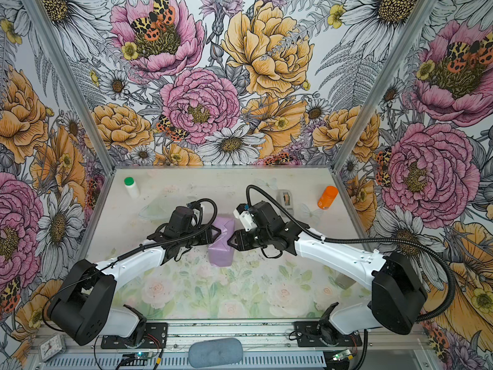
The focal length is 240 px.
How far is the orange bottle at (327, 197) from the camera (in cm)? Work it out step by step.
Real size: about 11.4 cm
Opposite edges: (320, 208), (334, 186)
Size in the image = sqrt((334 - 320)^2 + (208 - 186)^2) = 26 px
Distance = focal length * real size / size in the image = 240 * 11.4 / 26 = 105.2 cm
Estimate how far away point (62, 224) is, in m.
0.896
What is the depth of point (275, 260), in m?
0.927
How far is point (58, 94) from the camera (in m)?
0.882
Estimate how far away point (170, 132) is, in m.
1.129
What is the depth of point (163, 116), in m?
1.067
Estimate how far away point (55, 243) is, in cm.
84.9
